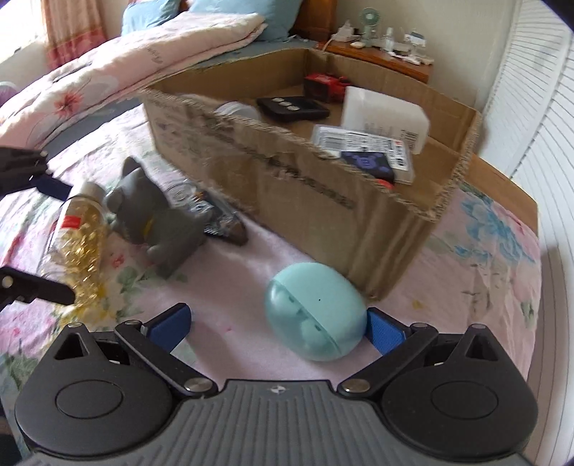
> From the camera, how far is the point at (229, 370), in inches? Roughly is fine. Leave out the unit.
5
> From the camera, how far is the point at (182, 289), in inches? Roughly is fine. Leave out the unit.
6
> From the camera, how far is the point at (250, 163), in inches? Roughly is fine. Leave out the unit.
6
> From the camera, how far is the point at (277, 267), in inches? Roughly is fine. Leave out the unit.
7
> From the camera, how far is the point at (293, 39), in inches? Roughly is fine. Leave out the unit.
37
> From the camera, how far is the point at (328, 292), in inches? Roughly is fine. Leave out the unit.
5
